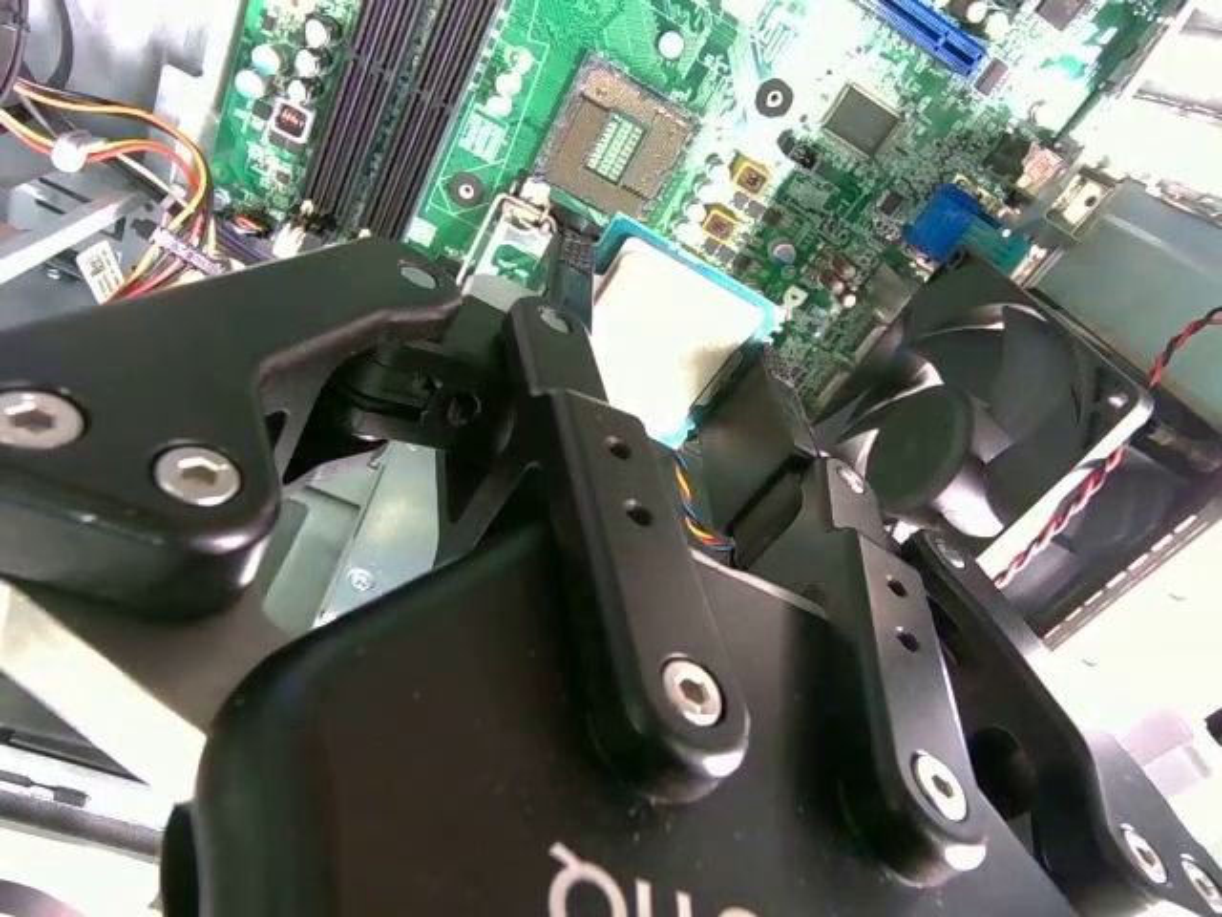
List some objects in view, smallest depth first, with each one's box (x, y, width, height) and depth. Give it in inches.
- red and black cable: [995, 306, 227, 282]; 5.8 in
- black cooling fan: [817, 260, 332, 292]; 7.4 in
- yellow and orange cable: [15, 80, 193, 214]; 8.8 in
- green motherboard: [214, 0, 951, 399]; 9.8 in

